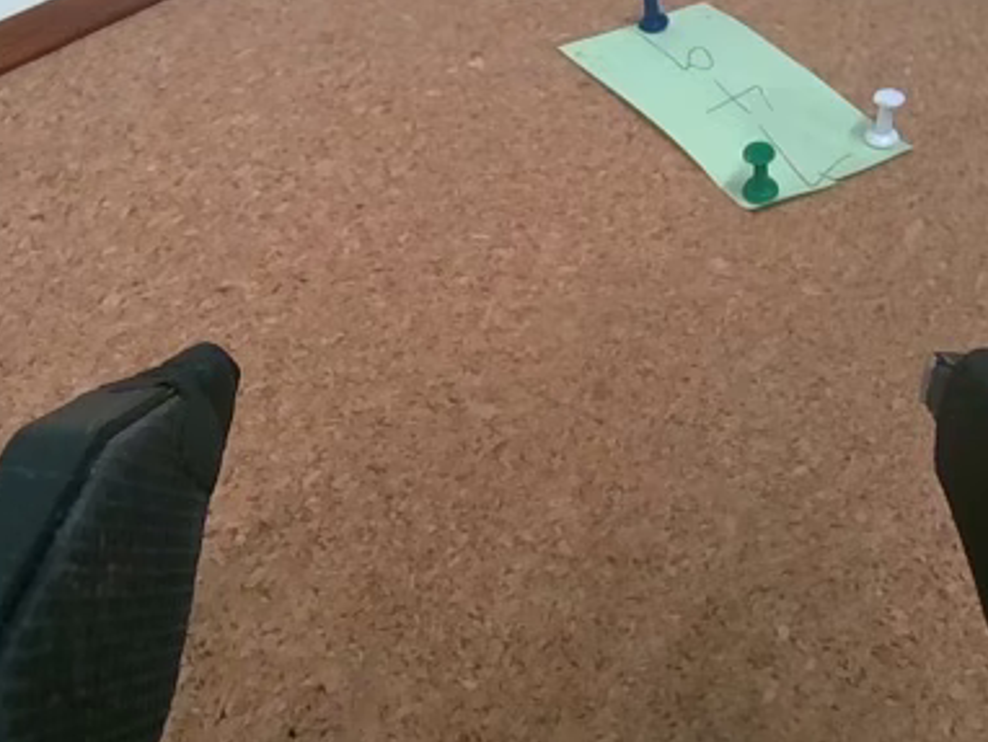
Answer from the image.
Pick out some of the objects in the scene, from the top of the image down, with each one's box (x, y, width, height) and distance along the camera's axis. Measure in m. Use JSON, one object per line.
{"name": "green paper note", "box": [561, 5, 347, 204], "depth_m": 0.249}
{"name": "white push pin", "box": [864, 88, 41, 62], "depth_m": 0.236}
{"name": "green push pin", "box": [742, 142, 37, 65], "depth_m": 0.221}

